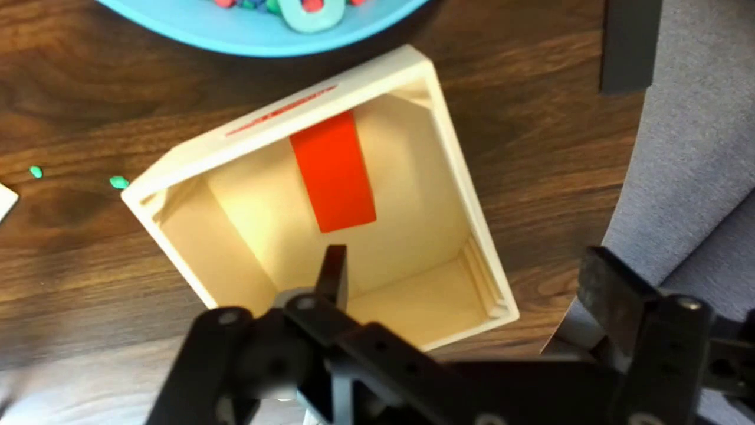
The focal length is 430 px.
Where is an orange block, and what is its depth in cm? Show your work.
Pixel: (335, 177)
Edges: (304, 183), (364, 165)
Size in the image = sqrt((364 - 304)**2 + (183 - 165)**2) = 63 px
Actual size ~ 3.2 cm
Depth = focal length * actual size / size in the image = 430 * 3.2 / 63 = 21.8 cm
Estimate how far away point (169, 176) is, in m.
0.168
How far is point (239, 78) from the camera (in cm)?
21.3
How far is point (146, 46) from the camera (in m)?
0.205
